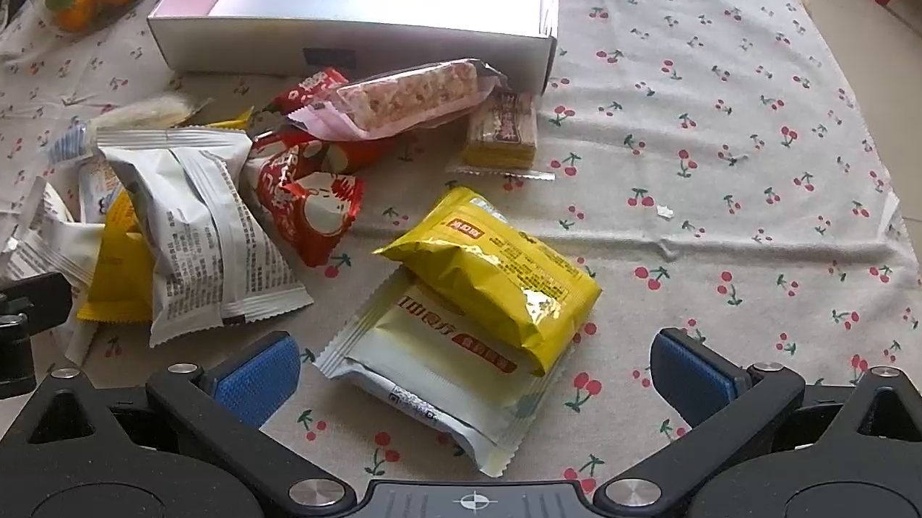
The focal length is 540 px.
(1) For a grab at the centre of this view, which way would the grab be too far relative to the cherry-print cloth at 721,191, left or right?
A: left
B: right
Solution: A
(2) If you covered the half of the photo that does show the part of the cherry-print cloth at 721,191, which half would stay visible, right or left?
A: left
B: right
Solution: A
